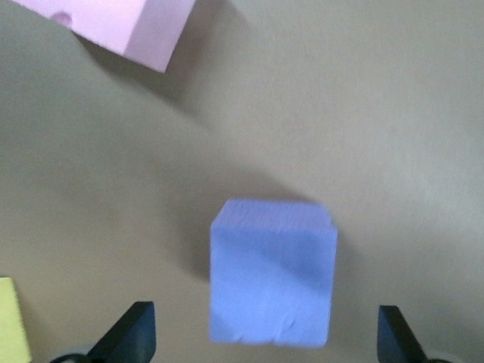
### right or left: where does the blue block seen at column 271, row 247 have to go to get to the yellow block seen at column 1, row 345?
left

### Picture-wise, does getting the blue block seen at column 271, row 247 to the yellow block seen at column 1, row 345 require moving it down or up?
down

